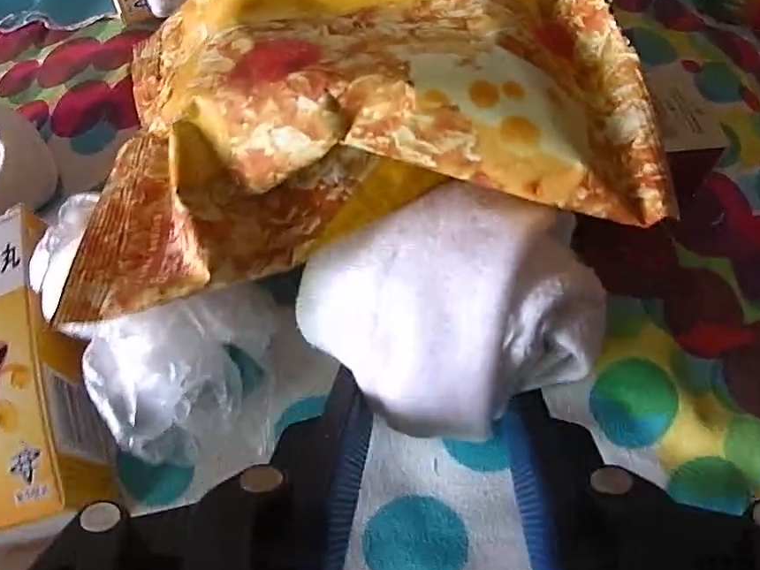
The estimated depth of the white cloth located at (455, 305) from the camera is 3.8 inches.
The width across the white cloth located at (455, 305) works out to 1.9 inches.
